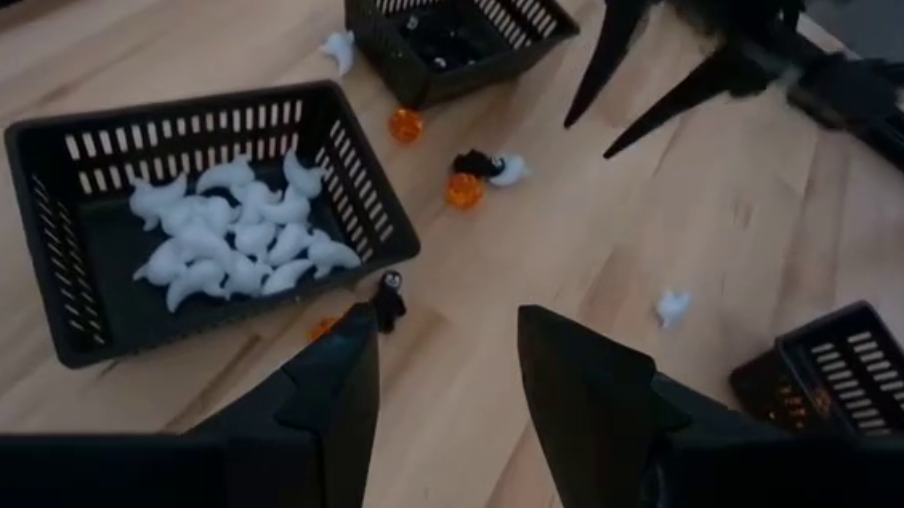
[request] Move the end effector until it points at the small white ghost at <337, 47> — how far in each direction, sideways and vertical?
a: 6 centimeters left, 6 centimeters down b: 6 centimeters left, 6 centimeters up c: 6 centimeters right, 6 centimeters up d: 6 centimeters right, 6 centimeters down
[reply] b
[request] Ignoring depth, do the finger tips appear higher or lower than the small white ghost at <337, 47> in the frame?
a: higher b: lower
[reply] b
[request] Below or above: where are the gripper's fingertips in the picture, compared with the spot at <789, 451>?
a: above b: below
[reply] a
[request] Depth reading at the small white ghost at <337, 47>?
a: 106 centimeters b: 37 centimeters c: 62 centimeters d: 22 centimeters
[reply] b
